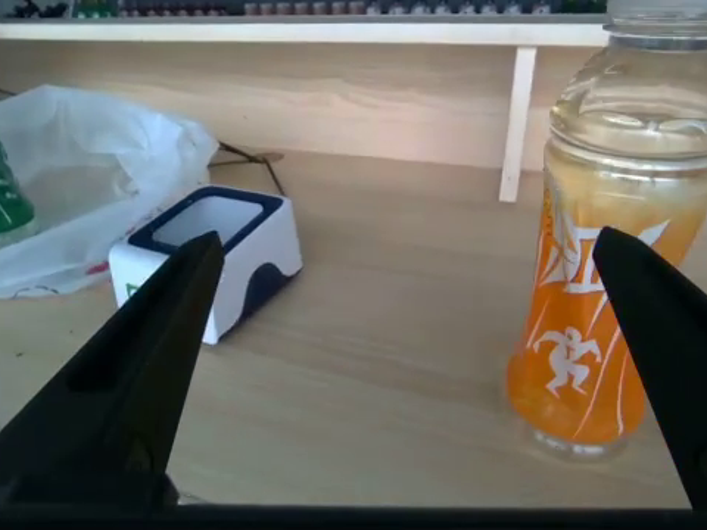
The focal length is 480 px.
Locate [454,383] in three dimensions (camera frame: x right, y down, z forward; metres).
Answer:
(0.065, 0.078, 0.315)

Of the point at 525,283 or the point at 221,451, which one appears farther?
the point at 525,283

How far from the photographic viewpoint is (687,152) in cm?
16.5

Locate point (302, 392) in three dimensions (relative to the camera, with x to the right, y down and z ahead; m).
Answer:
(-0.033, 0.083, 0.316)

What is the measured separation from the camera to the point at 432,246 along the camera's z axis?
1.528 feet

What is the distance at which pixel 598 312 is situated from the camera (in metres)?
0.197

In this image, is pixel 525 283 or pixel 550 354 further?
pixel 525 283

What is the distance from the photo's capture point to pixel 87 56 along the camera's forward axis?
2.763 feet

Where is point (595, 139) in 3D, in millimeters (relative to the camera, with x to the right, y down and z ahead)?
(89, -47, 175)

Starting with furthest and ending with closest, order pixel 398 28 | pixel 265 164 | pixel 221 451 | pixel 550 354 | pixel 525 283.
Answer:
pixel 265 164 > pixel 398 28 > pixel 525 283 > pixel 221 451 > pixel 550 354

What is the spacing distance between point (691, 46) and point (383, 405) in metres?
0.238

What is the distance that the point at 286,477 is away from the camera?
0.871 feet

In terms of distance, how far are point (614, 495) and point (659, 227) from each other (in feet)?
0.490

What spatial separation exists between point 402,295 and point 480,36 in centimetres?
29.6

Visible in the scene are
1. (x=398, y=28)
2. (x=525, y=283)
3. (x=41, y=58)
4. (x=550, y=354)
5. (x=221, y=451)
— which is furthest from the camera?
(x=41, y=58)

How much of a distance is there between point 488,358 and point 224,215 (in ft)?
0.737

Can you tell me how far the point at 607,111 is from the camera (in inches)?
6.81

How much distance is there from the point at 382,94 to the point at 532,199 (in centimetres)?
26.4

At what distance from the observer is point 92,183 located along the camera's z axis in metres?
0.630

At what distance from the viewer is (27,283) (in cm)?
40.4

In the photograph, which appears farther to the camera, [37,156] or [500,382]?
[37,156]

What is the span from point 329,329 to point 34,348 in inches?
8.68

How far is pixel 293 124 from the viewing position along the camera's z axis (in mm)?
744
